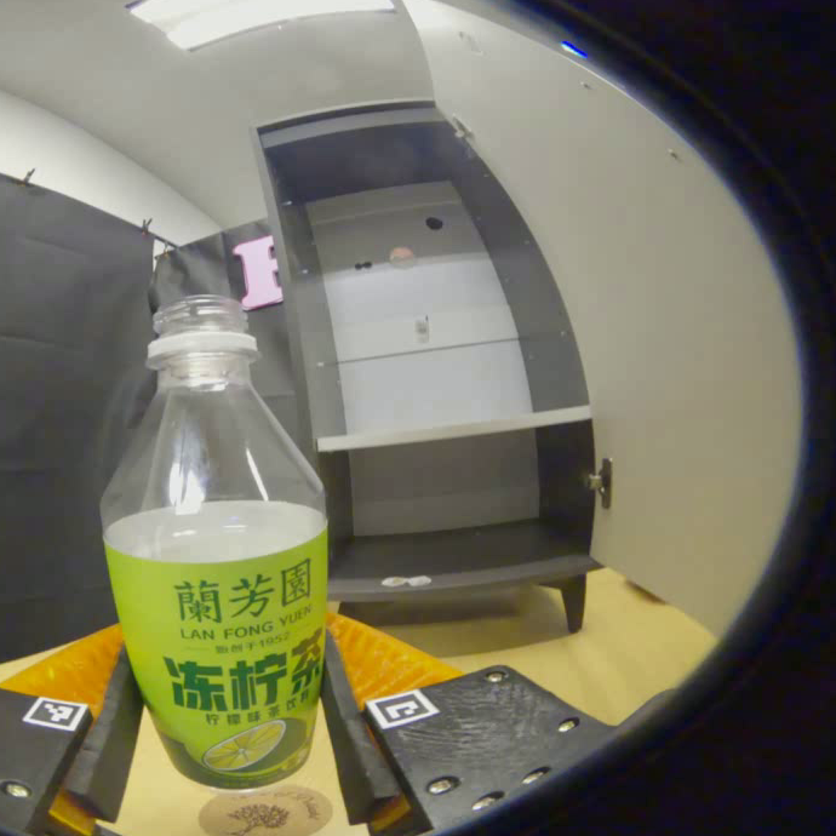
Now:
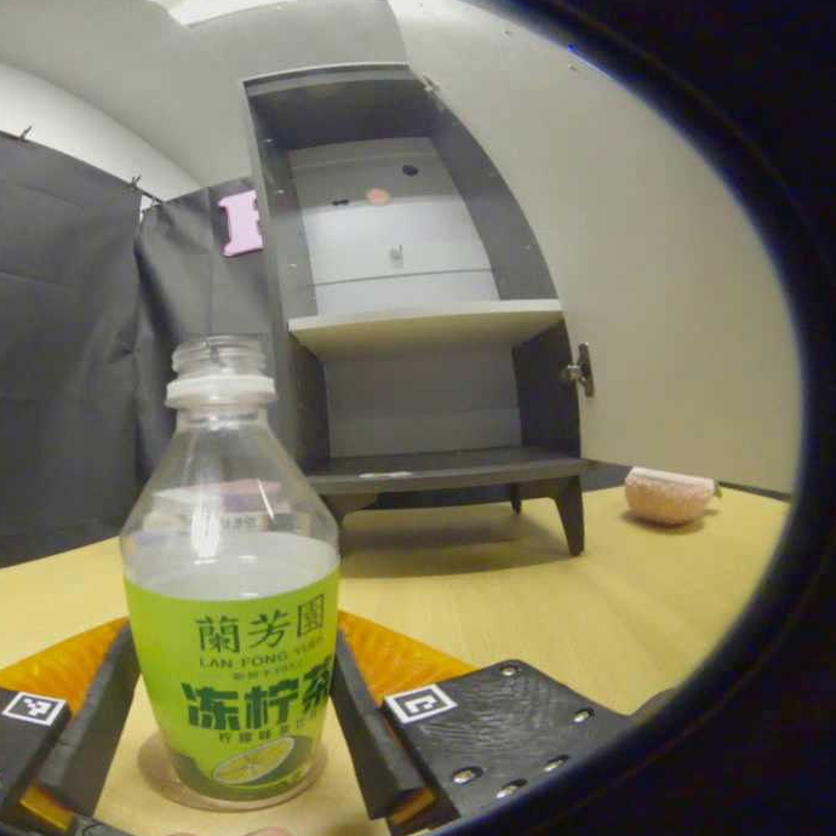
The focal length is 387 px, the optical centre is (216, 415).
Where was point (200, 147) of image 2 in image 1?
[215, 185]
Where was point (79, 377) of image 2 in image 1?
[101, 441]
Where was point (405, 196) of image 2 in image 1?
[430, 256]
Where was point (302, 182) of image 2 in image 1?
[323, 242]
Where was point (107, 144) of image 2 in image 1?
[117, 185]
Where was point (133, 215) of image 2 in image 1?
[147, 263]
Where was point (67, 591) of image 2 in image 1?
hidden
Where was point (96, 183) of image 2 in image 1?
[106, 230]
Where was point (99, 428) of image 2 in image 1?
hidden
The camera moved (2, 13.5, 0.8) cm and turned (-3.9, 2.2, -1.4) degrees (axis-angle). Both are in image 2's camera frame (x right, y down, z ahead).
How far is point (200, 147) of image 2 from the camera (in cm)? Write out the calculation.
Same point in image 1: (215, 185)
Lens distortion: too large to triangulate
Estimated depth ≈ 229.3 cm
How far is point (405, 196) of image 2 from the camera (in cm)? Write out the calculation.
Same point in image 1: (430, 256)
Lens distortion: too large to triangulate
Estimated depth ≈ 64.9 cm
